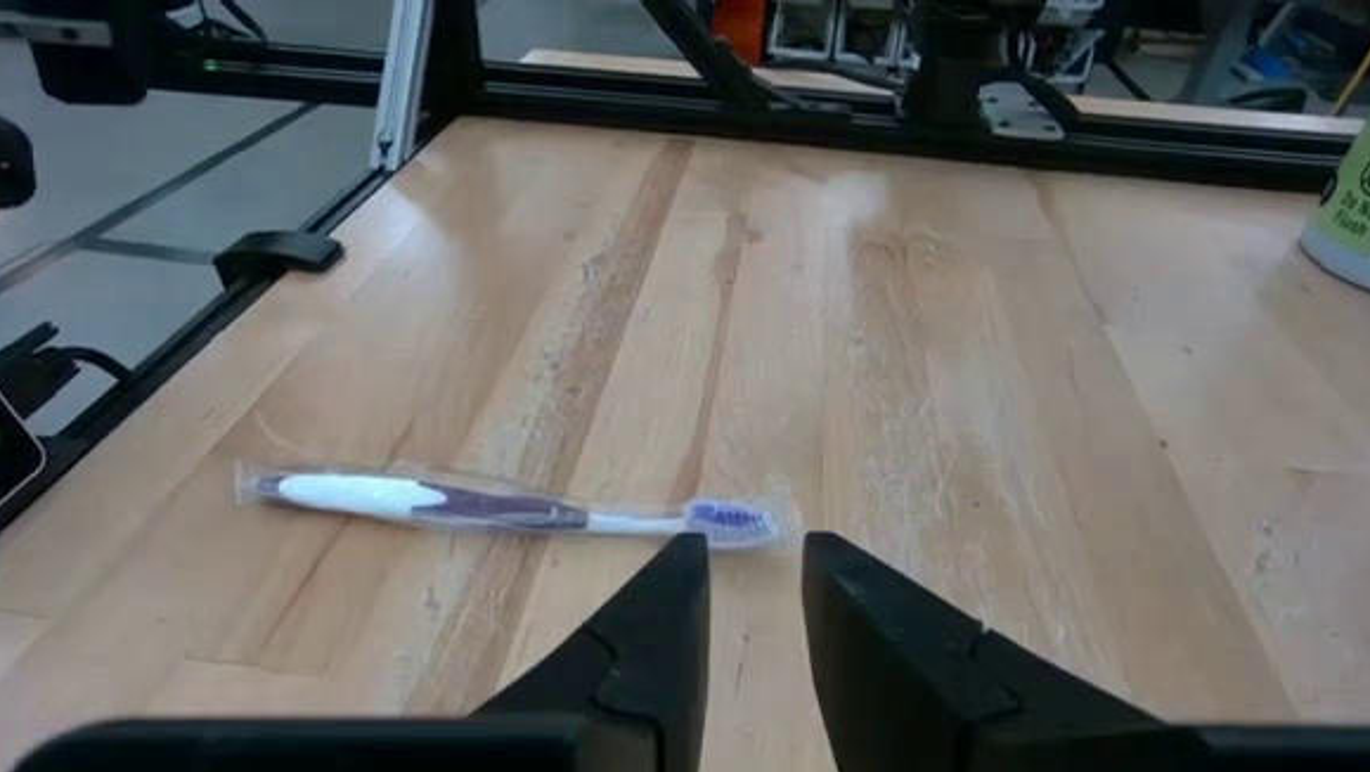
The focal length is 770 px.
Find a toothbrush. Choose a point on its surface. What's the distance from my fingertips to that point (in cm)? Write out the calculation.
Where the fingertips would meet: at (753, 561), depth ≈ 10.9 cm
Toothbrush: at (396, 498), depth ≈ 26.5 cm
Ahead = object depth - fingertip depth = 26.5 - 10.9 = 15.6 cm
Right of the fingertips ≈ -10.8 cm
Down from the fingertips ≈ 0.5 cm
Total distance = sqrt(ahead^2 + right^2 + down^2) = sqrt(15.6^2 + (-10.8)^2 + 0.5^2) = 19.0 cm
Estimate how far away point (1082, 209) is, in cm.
49.2
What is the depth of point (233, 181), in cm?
231.1
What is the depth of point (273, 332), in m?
0.353
